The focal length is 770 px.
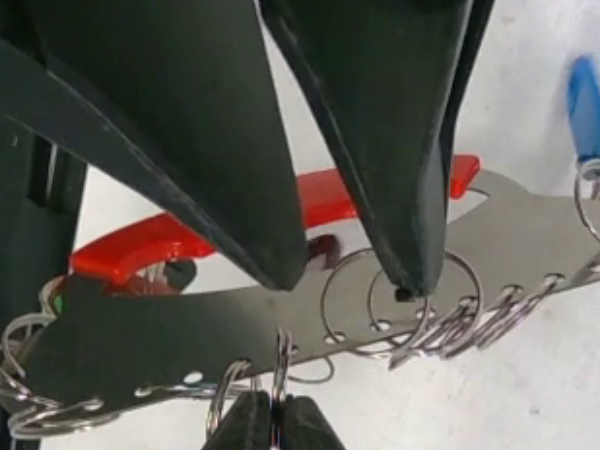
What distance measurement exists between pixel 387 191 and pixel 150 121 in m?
0.031

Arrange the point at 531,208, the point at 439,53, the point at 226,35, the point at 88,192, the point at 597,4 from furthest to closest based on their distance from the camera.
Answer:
1. the point at 88,192
2. the point at 597,4
3. the point at 531,208
4. the point at 226,35
5. the point at 439,53

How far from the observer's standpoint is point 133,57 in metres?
0.092

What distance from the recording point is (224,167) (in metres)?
0.115

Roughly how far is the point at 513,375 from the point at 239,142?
21.9 cm

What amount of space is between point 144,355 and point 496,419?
200 millimetres

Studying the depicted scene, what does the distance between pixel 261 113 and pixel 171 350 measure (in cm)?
5.7

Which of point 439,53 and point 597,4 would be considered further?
point 597,4

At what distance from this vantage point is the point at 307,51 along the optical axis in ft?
0.246

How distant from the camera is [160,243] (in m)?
0.185

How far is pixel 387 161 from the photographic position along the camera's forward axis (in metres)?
0.093

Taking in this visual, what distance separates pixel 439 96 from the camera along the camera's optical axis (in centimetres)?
8.1

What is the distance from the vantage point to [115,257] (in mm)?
179

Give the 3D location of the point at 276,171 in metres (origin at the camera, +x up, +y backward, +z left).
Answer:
(0.009, -0.134, 0.004)

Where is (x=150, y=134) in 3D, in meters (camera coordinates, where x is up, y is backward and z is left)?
(0.011, -0.095, 0.018)

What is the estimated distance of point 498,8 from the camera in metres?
0.260

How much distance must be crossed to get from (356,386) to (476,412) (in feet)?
0.168

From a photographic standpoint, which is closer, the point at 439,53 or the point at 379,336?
the point at 439,53

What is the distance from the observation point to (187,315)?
0.527 ft

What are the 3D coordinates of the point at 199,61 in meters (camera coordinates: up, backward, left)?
(0.022, -0.108, 0.014)

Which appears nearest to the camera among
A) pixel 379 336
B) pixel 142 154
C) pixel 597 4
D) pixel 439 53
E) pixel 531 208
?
pixel 439 53

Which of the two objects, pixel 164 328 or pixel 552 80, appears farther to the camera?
pixel 552 80

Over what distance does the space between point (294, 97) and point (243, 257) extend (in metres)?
0.170
